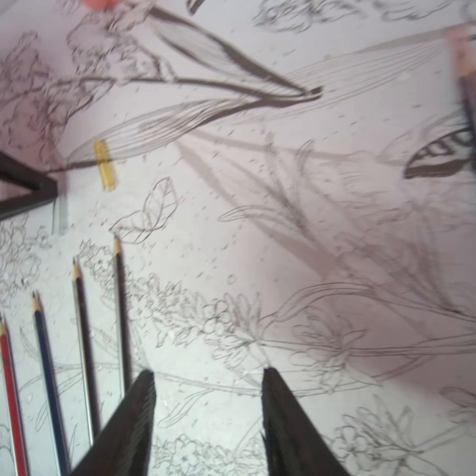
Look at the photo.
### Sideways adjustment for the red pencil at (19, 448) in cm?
left: 14.9

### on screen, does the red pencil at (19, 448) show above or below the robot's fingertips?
below

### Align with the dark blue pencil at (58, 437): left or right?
left

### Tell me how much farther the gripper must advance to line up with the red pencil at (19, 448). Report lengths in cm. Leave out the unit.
5.5

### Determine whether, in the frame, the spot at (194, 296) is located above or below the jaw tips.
above

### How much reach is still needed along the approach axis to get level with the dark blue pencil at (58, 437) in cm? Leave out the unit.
5.5

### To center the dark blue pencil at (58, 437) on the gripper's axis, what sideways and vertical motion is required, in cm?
left: 11.4, down: 13.4

